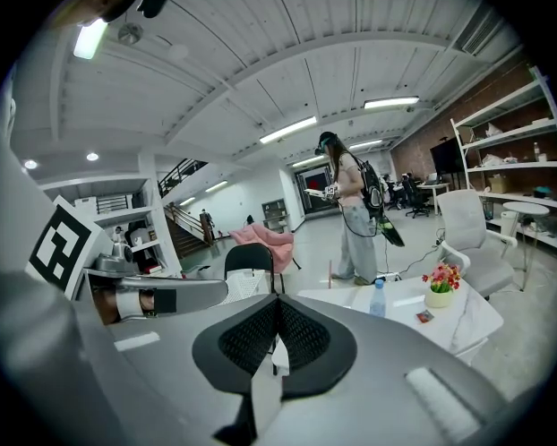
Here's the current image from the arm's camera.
Estimate how far from the lens pixel (325, 111) is. roughly 2.49 metres
Between pixel (219, 111) and pixel (251, 245), which is further from where the shot was taken? pixel (219, 111)
Distance between pixel (325, 111) and pixel (251, 245) please roughly 3.33 metres
Estimate how far from the lens pixel (216, 171) is. roughly 4.56 metres
How far is it from pixel (226, 180) over to pixel (219, 111)? roughly 3.43 metres
